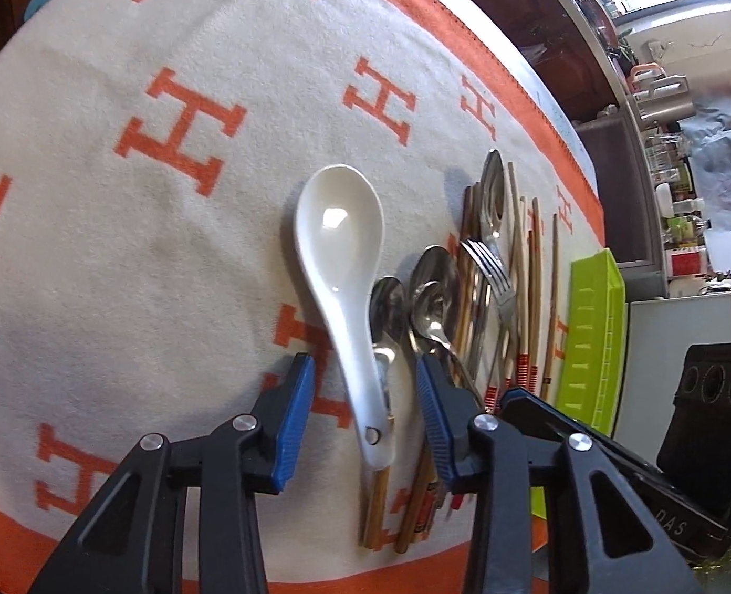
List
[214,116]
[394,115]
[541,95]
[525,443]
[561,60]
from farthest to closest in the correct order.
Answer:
[561,60]
[541,95]
[394,115]
[214,116]
[525,443]

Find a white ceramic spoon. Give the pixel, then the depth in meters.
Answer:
(339, 227), 0.136 meters

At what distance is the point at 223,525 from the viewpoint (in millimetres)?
48

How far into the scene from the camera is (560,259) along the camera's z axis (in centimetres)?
28.4

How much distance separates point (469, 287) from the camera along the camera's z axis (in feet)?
0.604

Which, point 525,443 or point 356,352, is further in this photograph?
point 356,352

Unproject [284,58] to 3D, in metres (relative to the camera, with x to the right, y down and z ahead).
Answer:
(-0.041, -0.116, 0.123)

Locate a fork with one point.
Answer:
[488, 264]

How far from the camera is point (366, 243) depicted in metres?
0.146

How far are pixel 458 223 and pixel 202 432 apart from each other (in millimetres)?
174

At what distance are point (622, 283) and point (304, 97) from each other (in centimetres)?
42.9

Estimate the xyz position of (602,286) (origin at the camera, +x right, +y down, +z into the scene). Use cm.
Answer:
(24.5, -0.6, 26.9)

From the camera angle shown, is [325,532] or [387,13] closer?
[325,532]

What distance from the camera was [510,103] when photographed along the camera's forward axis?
25.3cm

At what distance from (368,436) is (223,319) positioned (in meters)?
0.069

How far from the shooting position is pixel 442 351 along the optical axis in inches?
6.45

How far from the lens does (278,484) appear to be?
0.224 ft

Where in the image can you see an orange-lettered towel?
[113, 258]

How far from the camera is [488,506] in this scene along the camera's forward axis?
53mm
